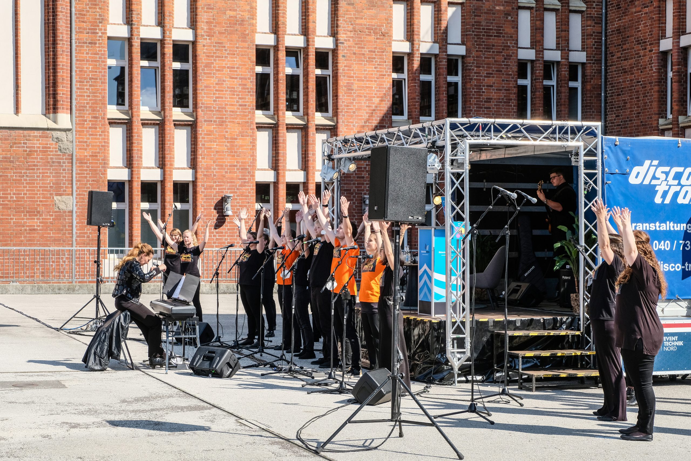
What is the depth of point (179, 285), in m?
20.344
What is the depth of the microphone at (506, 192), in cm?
1664.1
